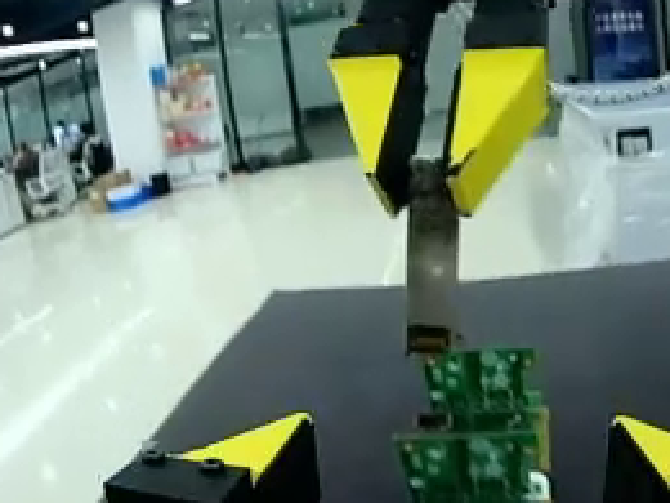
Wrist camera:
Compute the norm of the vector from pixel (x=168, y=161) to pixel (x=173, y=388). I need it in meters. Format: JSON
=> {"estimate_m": 4.61}
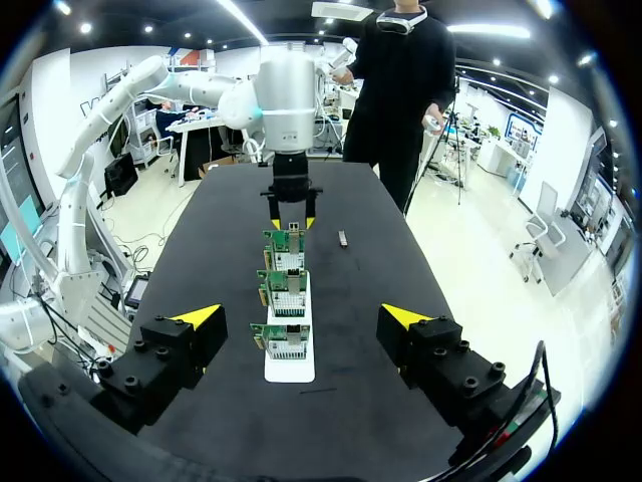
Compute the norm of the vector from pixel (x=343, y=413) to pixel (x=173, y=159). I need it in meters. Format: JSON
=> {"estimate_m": 3.37}
